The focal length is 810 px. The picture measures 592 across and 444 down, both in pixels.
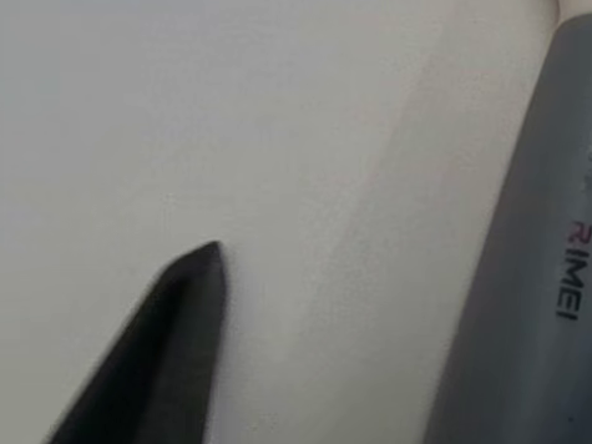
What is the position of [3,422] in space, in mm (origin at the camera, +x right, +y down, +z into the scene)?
(-45, 31, 127)

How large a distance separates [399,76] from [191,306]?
0.06 m

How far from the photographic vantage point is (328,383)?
0.12m

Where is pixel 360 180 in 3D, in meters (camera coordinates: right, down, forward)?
(0.011, -0.007, 0.132)

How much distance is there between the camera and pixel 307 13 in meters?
0.14

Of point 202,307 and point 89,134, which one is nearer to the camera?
point 202,307

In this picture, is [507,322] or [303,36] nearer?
[507,322]

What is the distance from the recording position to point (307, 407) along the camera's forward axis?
12.4cm

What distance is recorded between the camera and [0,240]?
0.442ft

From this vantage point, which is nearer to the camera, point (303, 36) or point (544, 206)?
point (544, 206)

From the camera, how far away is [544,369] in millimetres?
103

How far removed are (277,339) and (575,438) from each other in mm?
48

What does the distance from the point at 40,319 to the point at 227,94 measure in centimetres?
4.7

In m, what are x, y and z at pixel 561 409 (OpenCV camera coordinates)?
(0.035, 0.025, 0.102)

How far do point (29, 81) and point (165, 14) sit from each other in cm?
2.5

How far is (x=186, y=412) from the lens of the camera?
0.325ft

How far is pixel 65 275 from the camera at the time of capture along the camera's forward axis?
132 millimetres

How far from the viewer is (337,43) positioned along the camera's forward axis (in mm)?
139

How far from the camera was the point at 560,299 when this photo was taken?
0.11m

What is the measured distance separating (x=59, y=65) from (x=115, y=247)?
33mm
